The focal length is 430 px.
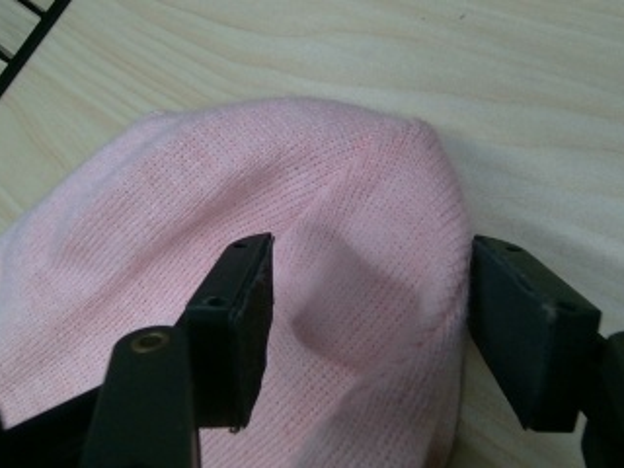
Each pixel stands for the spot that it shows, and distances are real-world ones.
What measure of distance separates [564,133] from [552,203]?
0.91 inches

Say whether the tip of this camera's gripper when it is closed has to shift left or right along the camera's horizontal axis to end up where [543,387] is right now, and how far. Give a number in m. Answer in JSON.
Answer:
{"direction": "right", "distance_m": 0.024}

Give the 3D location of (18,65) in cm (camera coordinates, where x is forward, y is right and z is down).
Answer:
(23.7, -16.0, -9.2)

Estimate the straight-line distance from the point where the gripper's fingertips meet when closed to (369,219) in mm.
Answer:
11

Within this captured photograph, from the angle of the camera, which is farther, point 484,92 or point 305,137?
point 484,92

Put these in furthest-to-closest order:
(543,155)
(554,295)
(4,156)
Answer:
(4,156) > (543,155) > (554,295)

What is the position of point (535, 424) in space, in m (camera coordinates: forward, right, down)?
(0.069, 0.037, 0.032)

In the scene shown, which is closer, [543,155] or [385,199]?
[385,199]

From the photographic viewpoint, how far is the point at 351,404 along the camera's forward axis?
0.077 m

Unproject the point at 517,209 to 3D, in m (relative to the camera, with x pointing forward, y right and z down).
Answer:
(0.127, 0.063, -0.007)

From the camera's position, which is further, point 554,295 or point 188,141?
point 188,141

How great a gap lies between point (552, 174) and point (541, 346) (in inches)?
3.12

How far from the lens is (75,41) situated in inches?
8.97

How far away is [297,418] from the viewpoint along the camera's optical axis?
9.6cm

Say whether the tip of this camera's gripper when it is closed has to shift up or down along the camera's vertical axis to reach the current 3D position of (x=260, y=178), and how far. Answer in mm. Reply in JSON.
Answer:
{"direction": "up", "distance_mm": 22}

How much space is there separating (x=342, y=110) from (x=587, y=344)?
0.266 ft

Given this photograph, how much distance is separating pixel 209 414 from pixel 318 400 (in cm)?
3.0

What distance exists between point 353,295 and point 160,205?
0.063 metres

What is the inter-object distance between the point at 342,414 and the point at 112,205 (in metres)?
0.094

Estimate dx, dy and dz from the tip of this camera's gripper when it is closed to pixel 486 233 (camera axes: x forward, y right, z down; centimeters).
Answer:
(1.7, 4.1, -0.7)

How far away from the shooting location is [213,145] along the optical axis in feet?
0.391

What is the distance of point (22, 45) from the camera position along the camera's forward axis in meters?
0.236

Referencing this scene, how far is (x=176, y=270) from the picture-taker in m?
0.138

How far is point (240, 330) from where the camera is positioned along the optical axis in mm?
70

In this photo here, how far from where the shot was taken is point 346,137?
111mm

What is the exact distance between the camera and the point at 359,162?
4.35 inches

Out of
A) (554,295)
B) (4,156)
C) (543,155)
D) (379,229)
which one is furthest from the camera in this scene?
(4,156)
